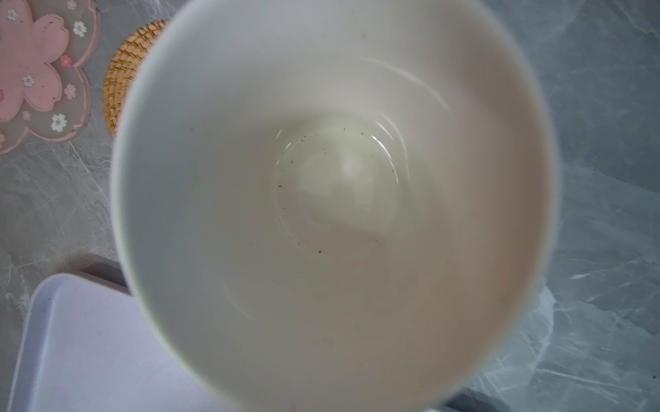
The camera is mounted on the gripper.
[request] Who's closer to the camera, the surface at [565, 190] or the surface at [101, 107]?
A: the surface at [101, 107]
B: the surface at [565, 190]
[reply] B
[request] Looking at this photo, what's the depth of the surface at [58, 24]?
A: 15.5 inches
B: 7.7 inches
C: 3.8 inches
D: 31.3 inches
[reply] B
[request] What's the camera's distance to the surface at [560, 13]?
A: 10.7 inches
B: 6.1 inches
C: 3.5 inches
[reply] B
